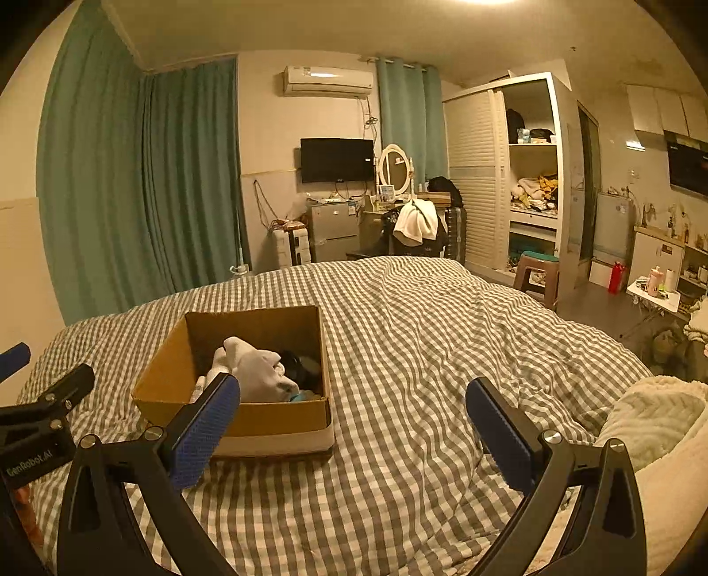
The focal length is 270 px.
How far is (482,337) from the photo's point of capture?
46.7cm

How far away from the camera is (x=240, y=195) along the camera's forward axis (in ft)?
7.176

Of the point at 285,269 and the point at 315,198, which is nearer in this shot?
the point at 285,269

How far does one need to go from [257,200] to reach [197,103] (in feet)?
3.894

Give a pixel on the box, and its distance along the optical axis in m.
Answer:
[275,421], 0.233 m

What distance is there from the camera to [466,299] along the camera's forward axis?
0.640 m

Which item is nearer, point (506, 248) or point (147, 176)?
point (147, 176)

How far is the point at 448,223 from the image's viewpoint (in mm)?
2597

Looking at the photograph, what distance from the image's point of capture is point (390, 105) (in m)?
2.349

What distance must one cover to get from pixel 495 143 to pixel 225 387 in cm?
291.6

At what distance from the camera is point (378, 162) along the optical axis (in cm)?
250.5

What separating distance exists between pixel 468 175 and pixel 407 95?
44.03 inches

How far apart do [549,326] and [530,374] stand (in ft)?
0.510

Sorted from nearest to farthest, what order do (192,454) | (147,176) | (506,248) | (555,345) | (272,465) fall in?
(192,454)
(272,465)
(555,345)
(147,176)
(506,248)

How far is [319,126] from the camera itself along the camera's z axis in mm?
2230

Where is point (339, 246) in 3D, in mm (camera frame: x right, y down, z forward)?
(-126, -442, 2327)

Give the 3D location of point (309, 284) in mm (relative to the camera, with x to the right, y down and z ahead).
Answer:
(-115, -33, 697)

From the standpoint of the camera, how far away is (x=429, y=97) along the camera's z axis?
243.6cm

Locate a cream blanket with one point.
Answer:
(655,417)
